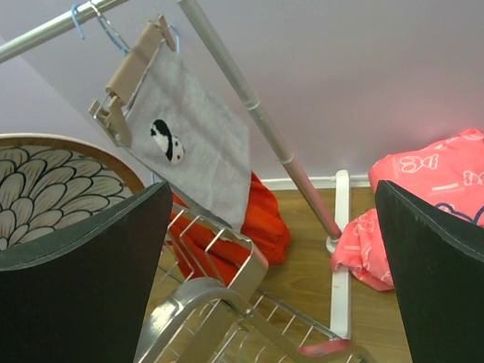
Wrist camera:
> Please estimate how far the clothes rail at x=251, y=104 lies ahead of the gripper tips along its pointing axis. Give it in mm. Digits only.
276
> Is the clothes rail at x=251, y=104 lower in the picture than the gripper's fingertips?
no
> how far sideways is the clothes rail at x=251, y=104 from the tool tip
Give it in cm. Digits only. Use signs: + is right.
-3.8
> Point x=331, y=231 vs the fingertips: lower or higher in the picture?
lower
